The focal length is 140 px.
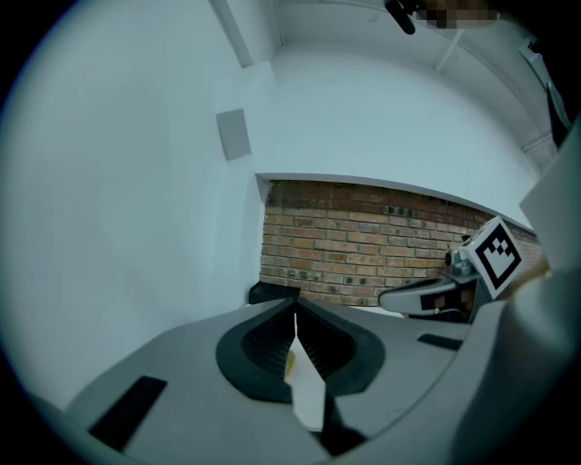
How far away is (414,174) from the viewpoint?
53.1cm

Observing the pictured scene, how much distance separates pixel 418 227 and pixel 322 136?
0.756 m

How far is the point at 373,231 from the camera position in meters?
0.689

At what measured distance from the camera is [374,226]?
2.263 feet

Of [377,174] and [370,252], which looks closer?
[377,174]

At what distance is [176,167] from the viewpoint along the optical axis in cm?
35.9

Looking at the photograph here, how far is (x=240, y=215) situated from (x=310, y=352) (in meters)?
0.587

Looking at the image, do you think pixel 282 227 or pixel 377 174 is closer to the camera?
pixel 377 174

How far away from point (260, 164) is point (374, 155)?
576 mm

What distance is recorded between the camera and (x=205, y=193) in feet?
1.701

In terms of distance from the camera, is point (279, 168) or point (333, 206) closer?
point (279, 168)

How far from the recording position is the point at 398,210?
0.670 metres

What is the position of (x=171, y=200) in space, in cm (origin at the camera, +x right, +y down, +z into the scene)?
(-39.6, -10.4, 36.1)

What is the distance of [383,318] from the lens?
6.4 cm

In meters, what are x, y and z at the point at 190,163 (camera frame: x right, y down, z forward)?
(-0.376, -0.252, 0.411)

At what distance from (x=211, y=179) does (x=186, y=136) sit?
0.690ft

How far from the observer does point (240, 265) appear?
0.590m
